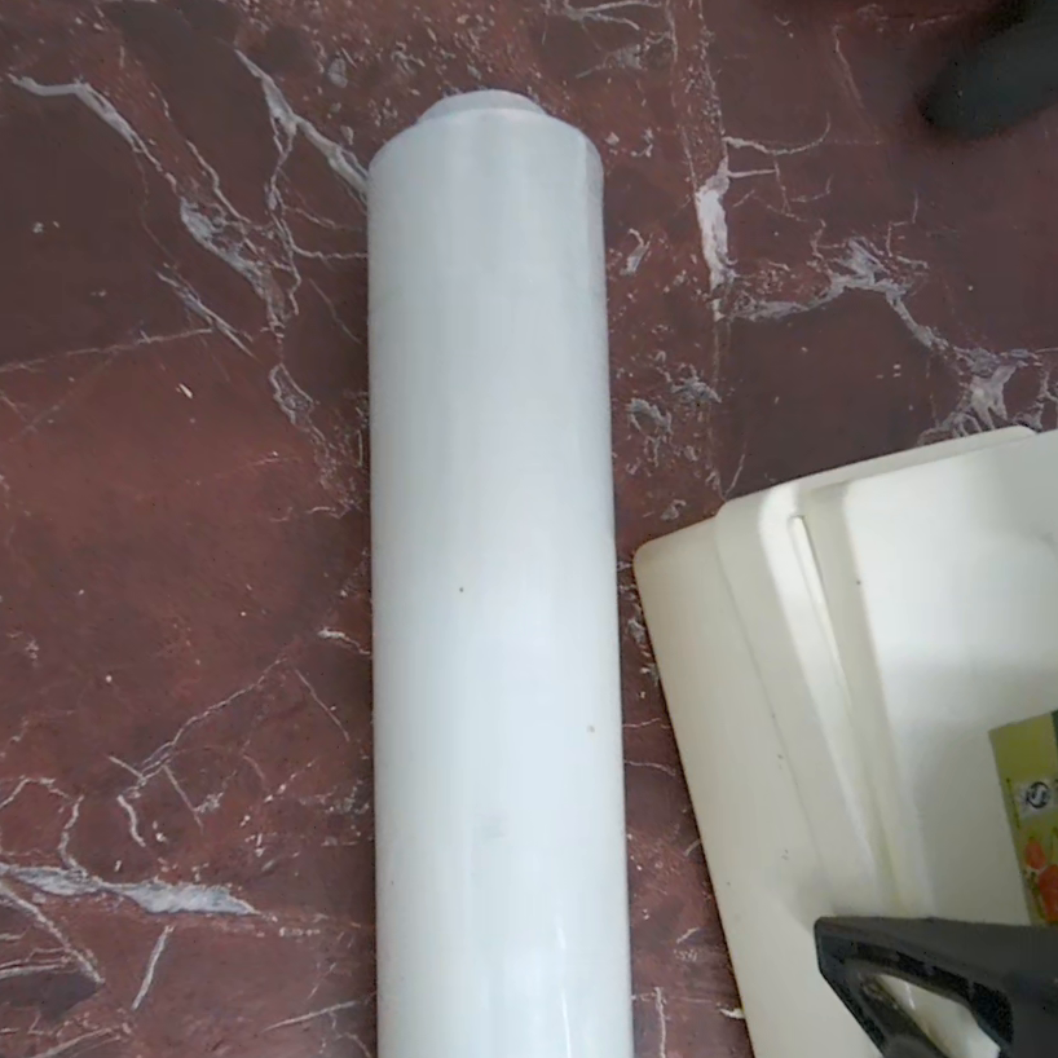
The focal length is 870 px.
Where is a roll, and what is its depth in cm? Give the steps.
Position in the image: (496, 758)
Edges: (374, 734), (621, 728)
Size in the image = √((621 − 374)² + (734 − 728)²) = 247 px
Physical size ≈ 6.3 cm
Distance from the camera = focal length × physical size / size in the image = 870 × 6.3 / 247 = 22.2 cm
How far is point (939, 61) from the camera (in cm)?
33.1
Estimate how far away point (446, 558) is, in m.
0.210
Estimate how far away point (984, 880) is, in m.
0.198
